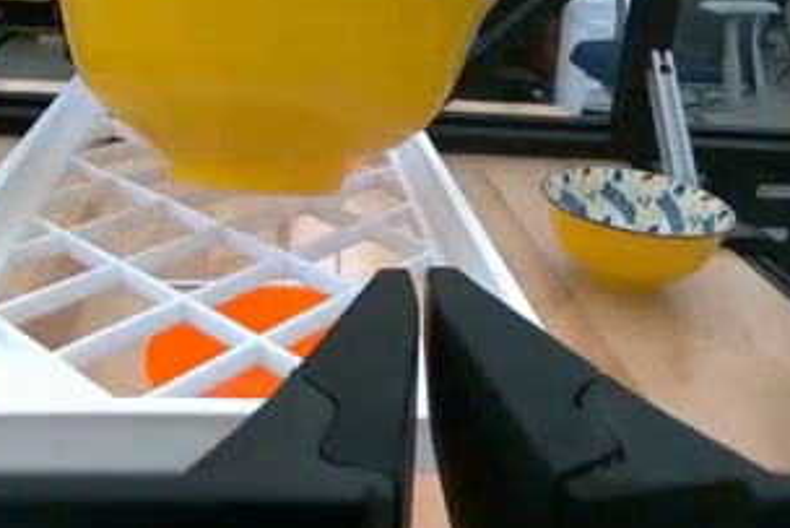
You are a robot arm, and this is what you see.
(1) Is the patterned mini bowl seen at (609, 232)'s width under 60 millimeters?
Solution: No.
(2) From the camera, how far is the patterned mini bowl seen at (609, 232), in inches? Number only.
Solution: 20.0
